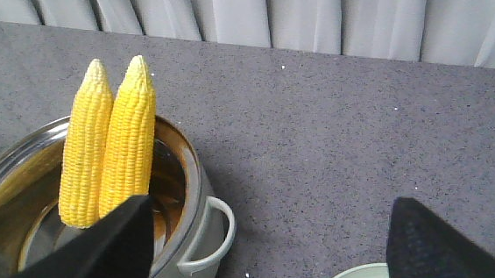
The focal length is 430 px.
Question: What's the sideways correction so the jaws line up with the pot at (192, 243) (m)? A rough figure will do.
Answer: 0.07 m to the left.

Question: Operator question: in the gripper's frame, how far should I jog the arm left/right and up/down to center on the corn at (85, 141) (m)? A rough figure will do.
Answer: 0.19 m to the left / 0.11 m down.

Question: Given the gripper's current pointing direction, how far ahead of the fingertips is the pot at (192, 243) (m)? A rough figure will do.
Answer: 0.22 m.

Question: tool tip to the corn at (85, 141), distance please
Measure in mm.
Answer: 376 mm.

